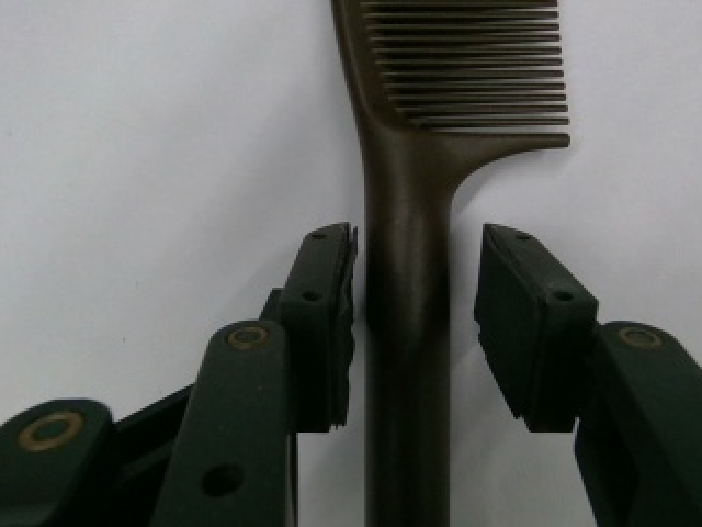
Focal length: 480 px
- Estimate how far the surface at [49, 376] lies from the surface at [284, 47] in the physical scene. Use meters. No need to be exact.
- It comes to 0.10 m.
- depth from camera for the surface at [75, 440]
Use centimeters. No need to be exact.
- Estimated at 5 cm.
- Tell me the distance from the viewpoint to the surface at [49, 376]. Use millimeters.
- I'd estimate 130 mm.
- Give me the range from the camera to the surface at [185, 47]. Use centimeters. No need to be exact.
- 12 cm or so.
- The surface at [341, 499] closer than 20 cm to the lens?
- Yes.
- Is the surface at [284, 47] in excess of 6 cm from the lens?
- Yes.
